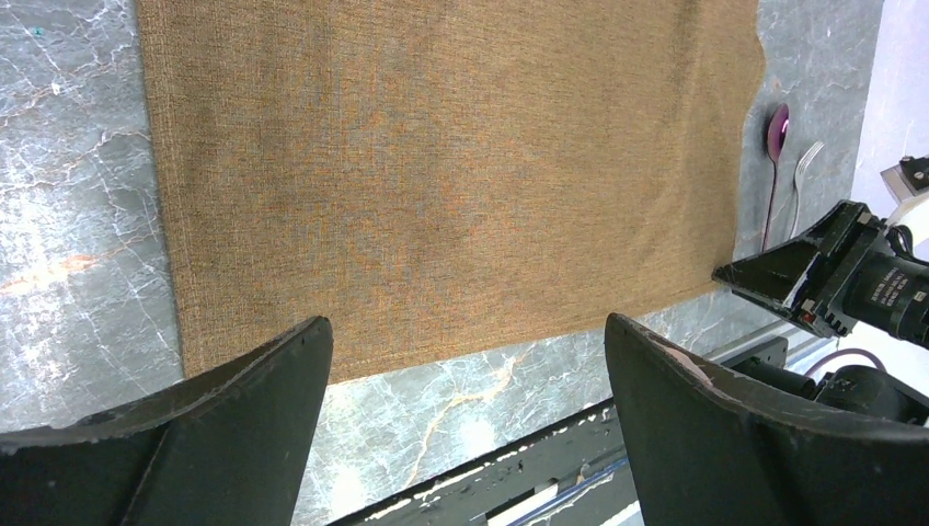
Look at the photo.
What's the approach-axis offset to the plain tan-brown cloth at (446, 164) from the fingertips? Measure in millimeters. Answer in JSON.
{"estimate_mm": 134}
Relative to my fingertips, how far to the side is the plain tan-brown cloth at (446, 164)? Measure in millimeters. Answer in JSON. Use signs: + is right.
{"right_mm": -11}
